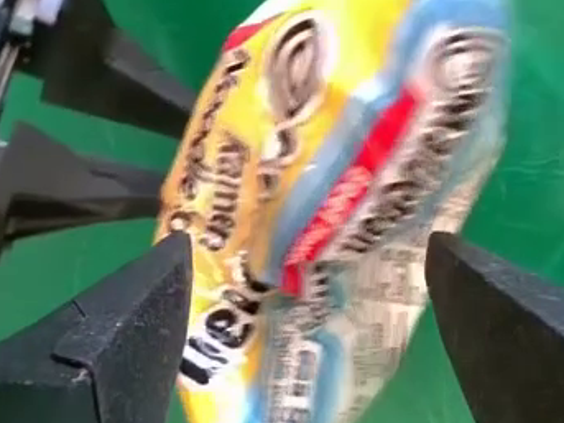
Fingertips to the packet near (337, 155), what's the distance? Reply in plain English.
The gap from the gripper tips to the packet near (337, 155) is around 0.023 meters.

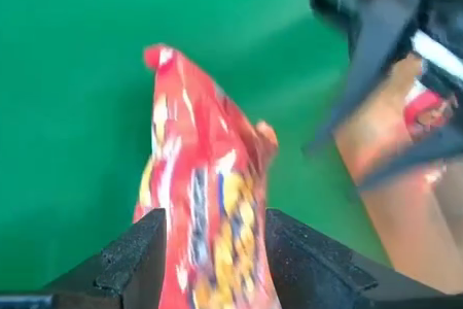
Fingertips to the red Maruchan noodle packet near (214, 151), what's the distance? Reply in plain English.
The gap from the gripper tips to the red Maruchan noodle packet near (214, 151) is around 0.053 meters.

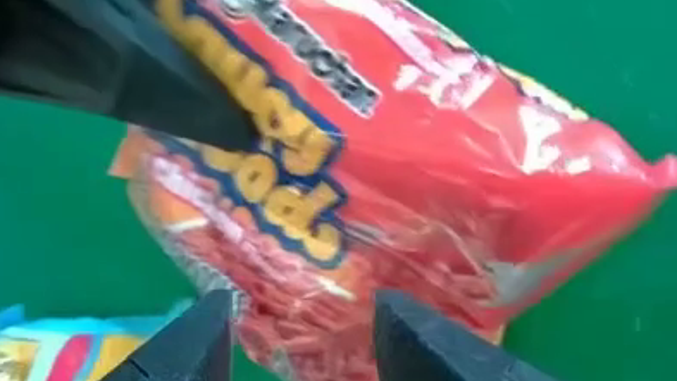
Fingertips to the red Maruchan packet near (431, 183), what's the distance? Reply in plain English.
The gap from the gripper tips to the red Maruchan packet near (431, 183) is around 0.038 meters.

